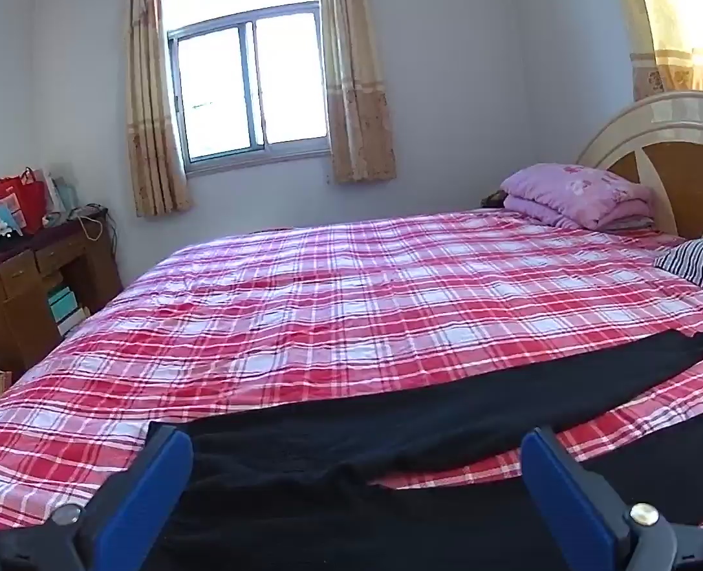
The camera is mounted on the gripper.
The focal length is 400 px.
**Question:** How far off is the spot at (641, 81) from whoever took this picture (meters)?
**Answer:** About 1.116m

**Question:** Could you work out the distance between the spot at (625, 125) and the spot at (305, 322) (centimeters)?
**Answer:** About 153.5cm

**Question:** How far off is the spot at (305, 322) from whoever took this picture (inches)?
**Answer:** About 28.7in

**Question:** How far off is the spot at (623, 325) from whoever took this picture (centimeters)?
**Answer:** About 58.5cm

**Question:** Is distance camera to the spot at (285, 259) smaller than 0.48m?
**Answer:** No

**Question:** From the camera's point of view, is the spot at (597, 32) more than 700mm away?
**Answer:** Yes

